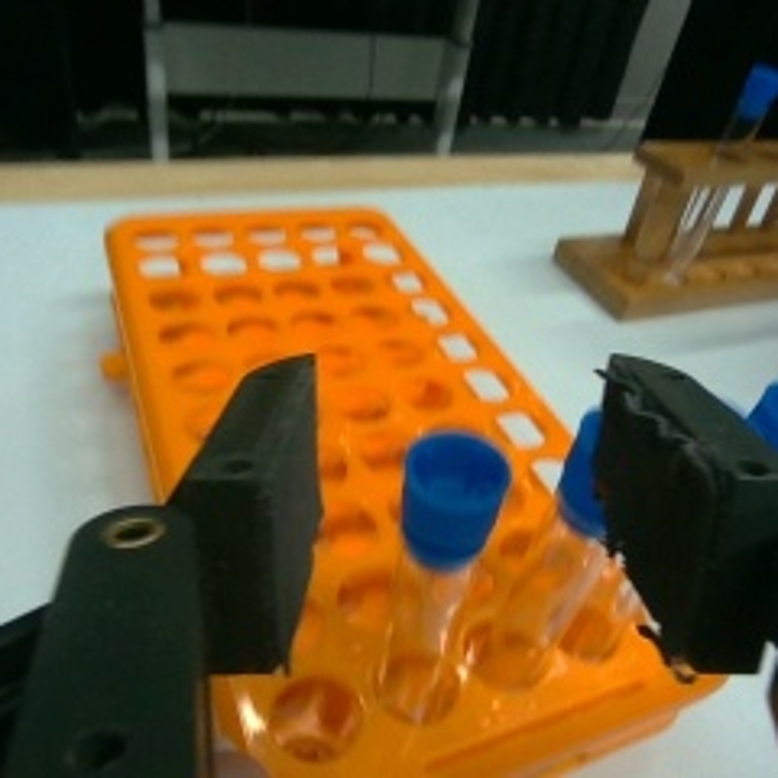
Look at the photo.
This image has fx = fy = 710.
Versus the wooden test tube rack at (776, 254), is the orange plastic rack at (244, 286) further right or further left in the image?

left

To reach where the orange plastic rack at (244, 286) sits, must the blue cap at (455, 461) move closer to the camera or farther from the camera?

farther

To reach the blue cap at (455, 461), which way would the orange plastic rack at (244, 286) need to slide across the image, right or left?

right

Down or up: in the picture, where is the blue cap at (455, 461) compared with the orange plastic rack at (244, 286)?

down

On the screen, to get to the blue cap at (455, 461), which vertical direction does the wooden test tube rack at (776, 254) need to take?

down

Camera-relative depth: does the wooden test tube rack at (776, 254) move closer or farther to get to the orange plastic rack at (244, 286)?

closer

